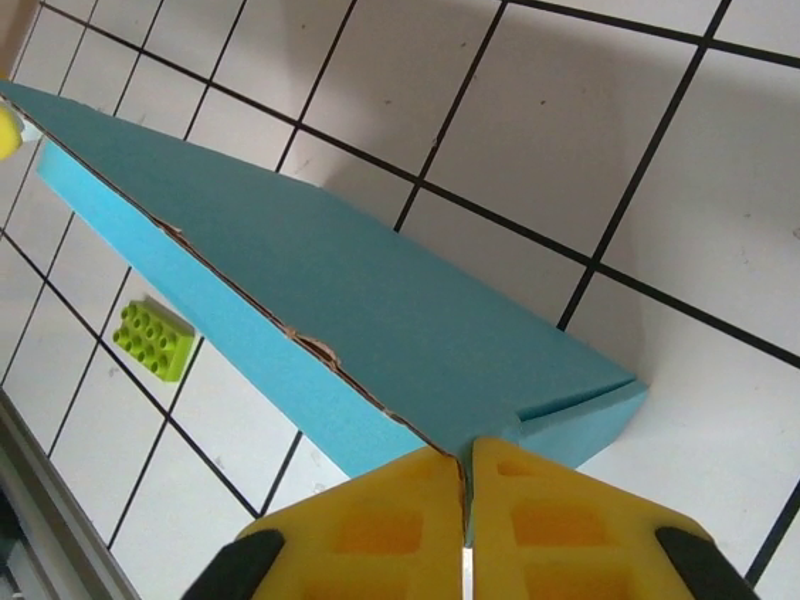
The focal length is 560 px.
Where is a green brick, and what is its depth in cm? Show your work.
Pixel: (149, 334)
Edge pixels: (139, 362), (170, 315)
Size in the image = √((170 - 139)² + (362 - 315)²) = 56 px
Physical size ≈ 3.4 cm
Distance = focal length · physical size / size in the image = 560 · 3.4 / 56 = 34.0 cm
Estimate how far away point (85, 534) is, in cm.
37.1
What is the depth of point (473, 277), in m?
0.26
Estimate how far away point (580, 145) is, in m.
0.24
